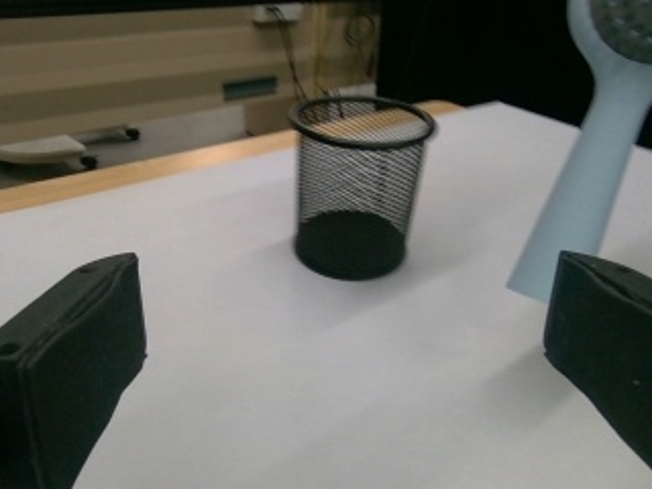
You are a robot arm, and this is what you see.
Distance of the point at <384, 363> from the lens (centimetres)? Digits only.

24.0

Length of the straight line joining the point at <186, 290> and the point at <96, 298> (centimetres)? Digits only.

21.3

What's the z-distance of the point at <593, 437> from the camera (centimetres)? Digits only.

21.1

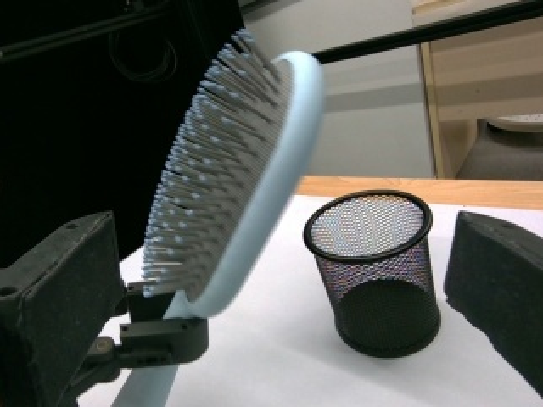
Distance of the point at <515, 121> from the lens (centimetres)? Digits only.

171.2

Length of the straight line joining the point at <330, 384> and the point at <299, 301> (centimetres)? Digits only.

9.6

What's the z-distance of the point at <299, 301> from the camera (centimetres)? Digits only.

36.0

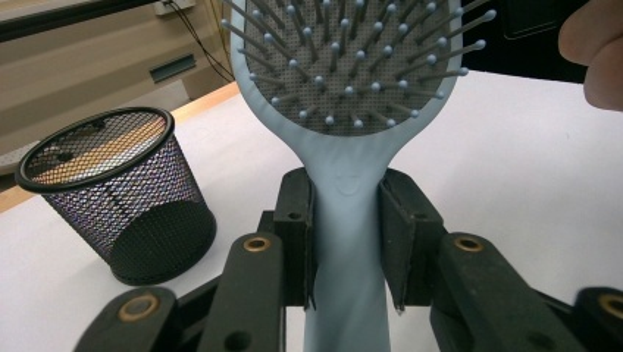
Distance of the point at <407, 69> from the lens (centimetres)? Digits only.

8.3

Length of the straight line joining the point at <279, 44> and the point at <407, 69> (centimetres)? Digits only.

3.4

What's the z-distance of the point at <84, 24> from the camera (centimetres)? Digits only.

111.9

